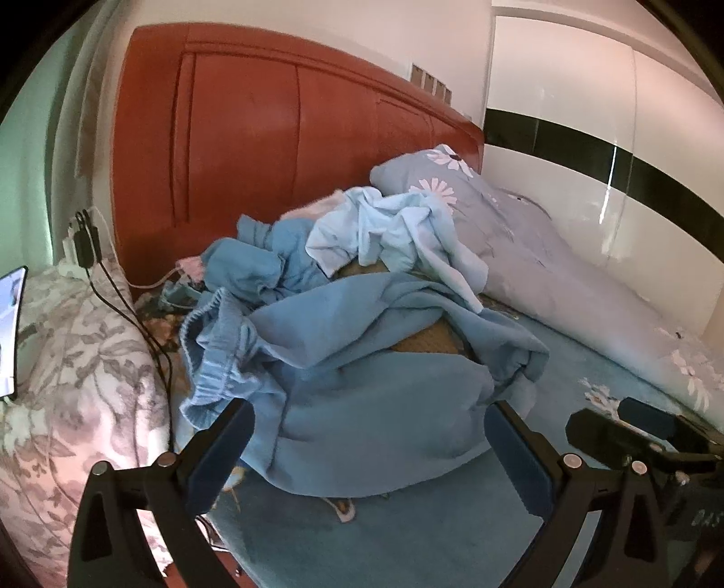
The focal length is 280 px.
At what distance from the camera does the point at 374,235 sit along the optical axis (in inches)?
13.20

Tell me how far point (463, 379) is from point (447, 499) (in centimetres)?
12.0

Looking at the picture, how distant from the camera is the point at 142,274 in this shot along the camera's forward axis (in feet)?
1.351

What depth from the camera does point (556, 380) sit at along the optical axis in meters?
0.391

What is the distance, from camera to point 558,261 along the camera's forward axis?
85.8 centimetres

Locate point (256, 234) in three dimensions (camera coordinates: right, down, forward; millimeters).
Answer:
(-148, -112, 349)

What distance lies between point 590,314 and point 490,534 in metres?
0.586

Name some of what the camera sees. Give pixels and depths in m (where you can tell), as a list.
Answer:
- flowered bedding (76, 361)
- large blue fleece garment (385, 406): 0.246 m
- gathered waistband (216, 344): 0.198 m

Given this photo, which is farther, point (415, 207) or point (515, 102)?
point (515, 102)

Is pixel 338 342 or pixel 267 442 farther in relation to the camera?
pixel 338 342

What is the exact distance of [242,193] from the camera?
509 millimetres

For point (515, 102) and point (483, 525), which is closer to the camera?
point (483, 525)

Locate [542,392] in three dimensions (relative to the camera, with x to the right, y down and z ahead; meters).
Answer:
(0.282, 0.120, 0.362)

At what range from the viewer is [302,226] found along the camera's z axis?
329 millimetres

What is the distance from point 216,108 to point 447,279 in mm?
537

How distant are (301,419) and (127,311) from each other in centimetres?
25.9

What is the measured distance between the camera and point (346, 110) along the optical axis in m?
0.596

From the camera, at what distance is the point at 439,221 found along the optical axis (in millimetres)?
291
